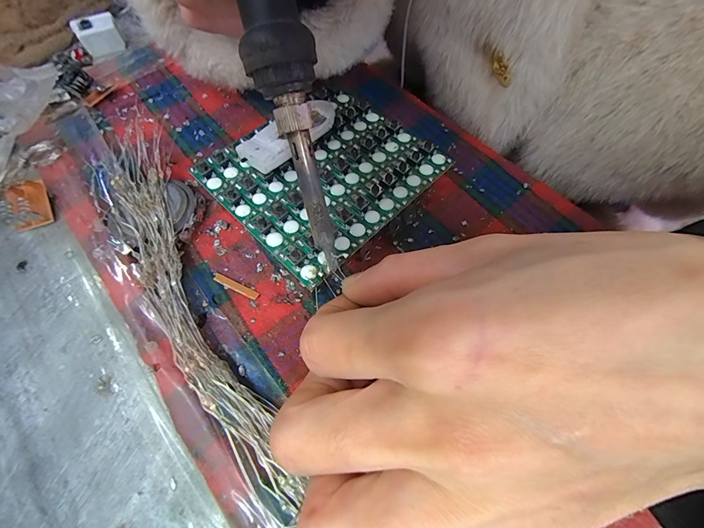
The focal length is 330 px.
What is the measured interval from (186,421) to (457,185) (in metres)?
0.16

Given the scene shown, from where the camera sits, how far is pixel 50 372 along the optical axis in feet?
0.44

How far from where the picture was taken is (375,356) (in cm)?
7.2

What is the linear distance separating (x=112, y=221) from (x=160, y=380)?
7.7 centimetres

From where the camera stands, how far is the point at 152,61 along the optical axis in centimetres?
22.7

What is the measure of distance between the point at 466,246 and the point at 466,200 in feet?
0.26

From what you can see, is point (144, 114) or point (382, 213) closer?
point (382, 213)

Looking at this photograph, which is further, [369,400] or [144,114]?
[144,114]

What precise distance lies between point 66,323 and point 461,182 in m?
0.20

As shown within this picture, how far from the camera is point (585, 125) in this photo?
0.15m

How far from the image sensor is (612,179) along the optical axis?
160 mm

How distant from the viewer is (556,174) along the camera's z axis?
7.20 inches

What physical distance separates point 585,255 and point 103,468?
0.16 metres

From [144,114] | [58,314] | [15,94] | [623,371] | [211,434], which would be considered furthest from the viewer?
[144,114]

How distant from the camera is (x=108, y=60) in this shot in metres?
0.23

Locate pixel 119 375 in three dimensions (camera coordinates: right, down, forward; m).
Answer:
(-0.093, 0.045, 0.134)

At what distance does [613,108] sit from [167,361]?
0.681 ft

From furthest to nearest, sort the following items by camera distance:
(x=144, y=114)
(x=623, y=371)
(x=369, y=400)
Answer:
(x=144, y=114)
(x=369, y=400)
(x=623, y=371)

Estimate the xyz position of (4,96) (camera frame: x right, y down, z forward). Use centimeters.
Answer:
(-17.5, -8.4, 16.8)

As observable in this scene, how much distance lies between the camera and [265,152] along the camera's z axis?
0.15 m

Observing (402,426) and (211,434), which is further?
(211,434)

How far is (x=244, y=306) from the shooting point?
5.67 inches

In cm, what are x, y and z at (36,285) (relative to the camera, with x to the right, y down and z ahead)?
(-14.5, 1.0, 15.3)
